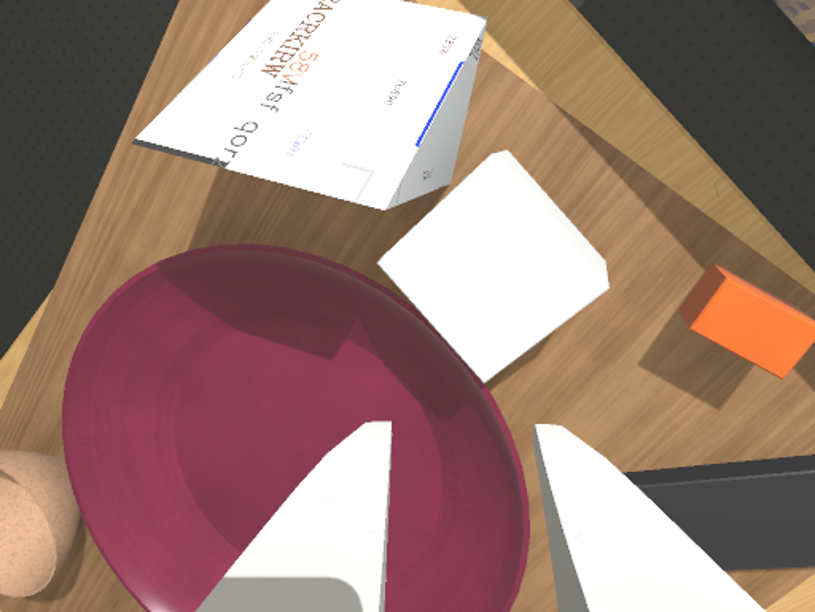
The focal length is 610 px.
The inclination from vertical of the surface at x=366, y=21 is 35 deg.
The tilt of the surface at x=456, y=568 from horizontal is 33 deg.
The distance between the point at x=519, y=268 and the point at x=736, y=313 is 0.087 m.
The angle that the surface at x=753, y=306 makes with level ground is 1 deg.
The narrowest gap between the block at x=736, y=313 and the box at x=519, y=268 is 0.039 m.
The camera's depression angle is 68 deg.
